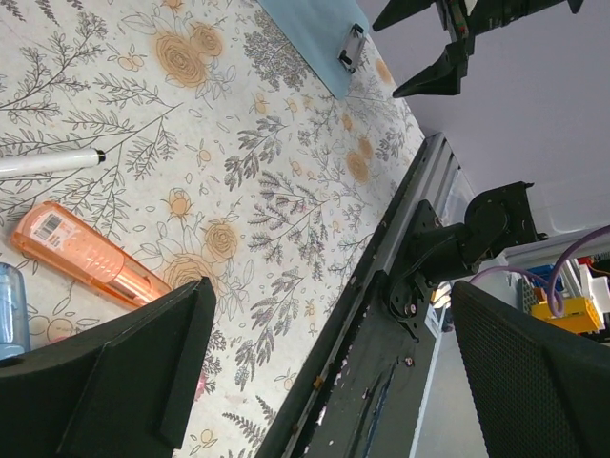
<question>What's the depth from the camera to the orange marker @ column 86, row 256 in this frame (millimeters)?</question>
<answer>215 mm</answer>
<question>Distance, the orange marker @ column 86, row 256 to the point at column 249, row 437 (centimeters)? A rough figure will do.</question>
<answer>15 cm</answer>
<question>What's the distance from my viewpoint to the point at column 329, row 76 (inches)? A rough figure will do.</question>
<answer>19 in</answer>
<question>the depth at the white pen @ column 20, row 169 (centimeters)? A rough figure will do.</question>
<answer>21 cm</answer>
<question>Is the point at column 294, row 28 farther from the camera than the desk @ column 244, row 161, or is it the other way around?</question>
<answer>the point at column 294, row 28</answer>
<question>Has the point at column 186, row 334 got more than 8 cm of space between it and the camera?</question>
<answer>yes</answer>
